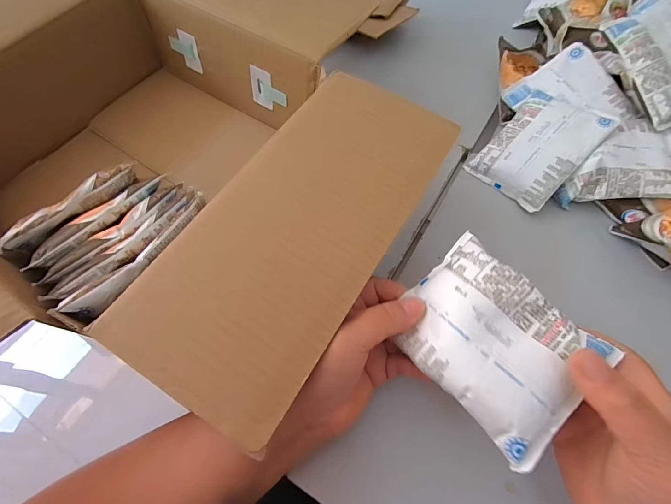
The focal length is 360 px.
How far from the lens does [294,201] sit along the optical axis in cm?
27.2

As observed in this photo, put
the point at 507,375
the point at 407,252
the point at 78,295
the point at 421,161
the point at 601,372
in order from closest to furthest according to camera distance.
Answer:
the point at 601,372 → the point at 507,375 → the point at 78,295 → the point at 421,161 → the point at 407,252

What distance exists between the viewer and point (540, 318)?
225 mm

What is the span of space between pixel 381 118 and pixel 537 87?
241mm

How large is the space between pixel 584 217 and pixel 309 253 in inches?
12.61

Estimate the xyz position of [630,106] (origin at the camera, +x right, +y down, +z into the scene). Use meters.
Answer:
(0.325, -0.160, 0.396)

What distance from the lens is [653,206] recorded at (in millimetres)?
364

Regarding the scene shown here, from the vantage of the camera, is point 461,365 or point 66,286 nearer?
point 461,365

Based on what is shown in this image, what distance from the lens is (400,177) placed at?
28.8 cm

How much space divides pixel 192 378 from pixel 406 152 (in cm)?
23.6

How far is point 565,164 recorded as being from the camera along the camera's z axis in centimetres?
37.6

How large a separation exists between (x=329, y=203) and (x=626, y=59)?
0.367 m

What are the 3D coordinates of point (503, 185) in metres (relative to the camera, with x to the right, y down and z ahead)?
(0.189, -0.075, 0.405)

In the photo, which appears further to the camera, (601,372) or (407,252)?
(407,252)

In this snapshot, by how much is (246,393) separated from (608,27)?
50.3 cm

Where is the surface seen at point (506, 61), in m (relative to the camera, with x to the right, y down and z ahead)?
(0.220, -0.244, 0.461)

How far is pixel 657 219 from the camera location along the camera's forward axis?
1.116 ft

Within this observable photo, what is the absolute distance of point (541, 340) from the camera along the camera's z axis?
0.220 metres

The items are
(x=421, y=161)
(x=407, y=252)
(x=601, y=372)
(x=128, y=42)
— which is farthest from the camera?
(x=128, y=42)

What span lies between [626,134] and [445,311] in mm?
314

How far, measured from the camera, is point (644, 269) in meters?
0.365

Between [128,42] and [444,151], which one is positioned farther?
[128,42]

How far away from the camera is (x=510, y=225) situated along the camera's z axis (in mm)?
402
